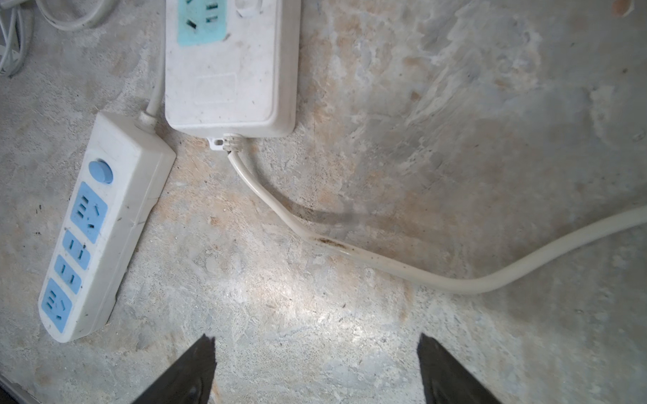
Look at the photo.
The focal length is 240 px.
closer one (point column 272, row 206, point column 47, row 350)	point column 272, row 206
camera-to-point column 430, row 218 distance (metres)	0.136
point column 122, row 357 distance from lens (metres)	0.212
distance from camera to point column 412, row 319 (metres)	0.139
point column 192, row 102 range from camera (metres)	0.143
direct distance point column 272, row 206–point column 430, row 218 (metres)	0.095
